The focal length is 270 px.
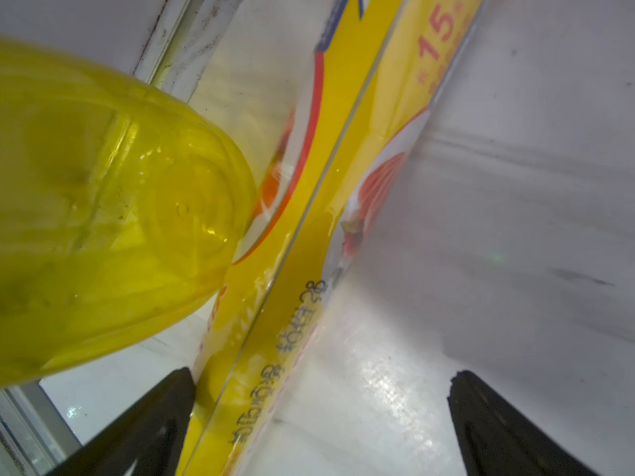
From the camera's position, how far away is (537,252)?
91 mm

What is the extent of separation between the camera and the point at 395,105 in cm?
7.2

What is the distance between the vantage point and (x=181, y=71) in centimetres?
13.3

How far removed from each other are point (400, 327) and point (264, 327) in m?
0.06

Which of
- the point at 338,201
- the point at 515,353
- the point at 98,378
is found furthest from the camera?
the point at 98,378

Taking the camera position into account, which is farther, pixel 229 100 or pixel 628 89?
pixel 229 100

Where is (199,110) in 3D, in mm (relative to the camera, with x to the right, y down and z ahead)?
(-57, -58, 131)

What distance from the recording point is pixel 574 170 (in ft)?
0.28

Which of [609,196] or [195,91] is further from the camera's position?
[195,91]

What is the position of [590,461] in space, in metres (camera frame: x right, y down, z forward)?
(0.099, 0.076, 0.093)

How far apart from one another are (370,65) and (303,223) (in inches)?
1.70

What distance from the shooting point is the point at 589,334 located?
89mm

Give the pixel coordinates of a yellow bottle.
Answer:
[74, 206]

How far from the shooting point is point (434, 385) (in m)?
0.11

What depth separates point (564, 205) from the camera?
3.42 inches

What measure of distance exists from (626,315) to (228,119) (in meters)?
0.17

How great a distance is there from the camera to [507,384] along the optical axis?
9.9 centimetres

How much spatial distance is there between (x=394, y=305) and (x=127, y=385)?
0.17 meters
